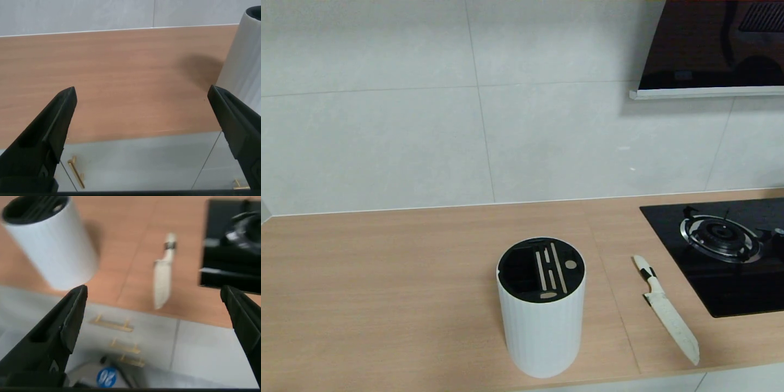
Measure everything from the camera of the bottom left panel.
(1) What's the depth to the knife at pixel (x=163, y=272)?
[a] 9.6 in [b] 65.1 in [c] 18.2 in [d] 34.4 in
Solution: [c]
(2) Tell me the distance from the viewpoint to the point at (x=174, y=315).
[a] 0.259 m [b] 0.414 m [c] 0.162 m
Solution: [b]
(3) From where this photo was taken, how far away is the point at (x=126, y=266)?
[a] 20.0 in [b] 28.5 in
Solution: [a]
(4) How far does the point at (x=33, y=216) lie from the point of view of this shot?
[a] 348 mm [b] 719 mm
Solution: [a]
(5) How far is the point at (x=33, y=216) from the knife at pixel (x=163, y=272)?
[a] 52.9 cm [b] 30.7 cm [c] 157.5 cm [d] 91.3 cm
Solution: [b]
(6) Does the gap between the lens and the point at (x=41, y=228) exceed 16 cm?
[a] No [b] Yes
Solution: [b]
